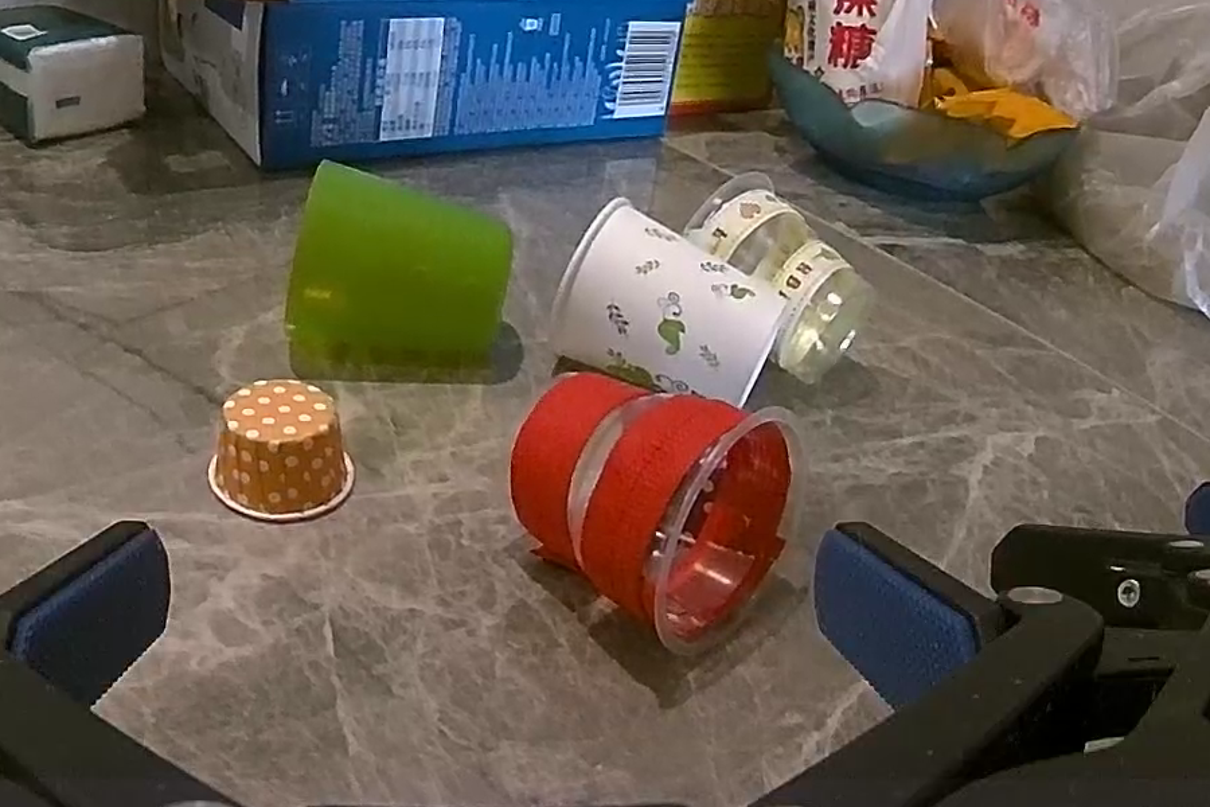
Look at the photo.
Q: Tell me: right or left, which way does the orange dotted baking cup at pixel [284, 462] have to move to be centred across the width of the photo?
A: right
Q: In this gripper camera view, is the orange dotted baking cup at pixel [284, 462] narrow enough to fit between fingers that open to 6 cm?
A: Yes
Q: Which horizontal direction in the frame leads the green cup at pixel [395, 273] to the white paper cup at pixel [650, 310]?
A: right
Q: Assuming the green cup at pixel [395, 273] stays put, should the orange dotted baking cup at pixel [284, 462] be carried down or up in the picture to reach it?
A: up
